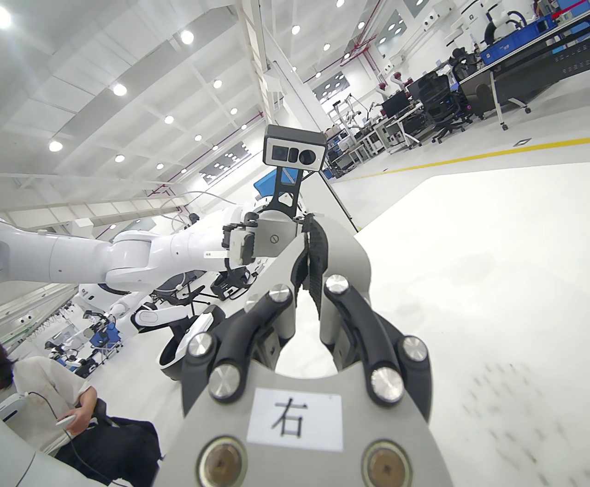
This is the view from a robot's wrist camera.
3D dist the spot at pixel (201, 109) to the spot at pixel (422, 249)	6.26 m
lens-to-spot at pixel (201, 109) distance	5.24 m
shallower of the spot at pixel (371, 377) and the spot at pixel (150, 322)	the spot at pixel (371, 377)
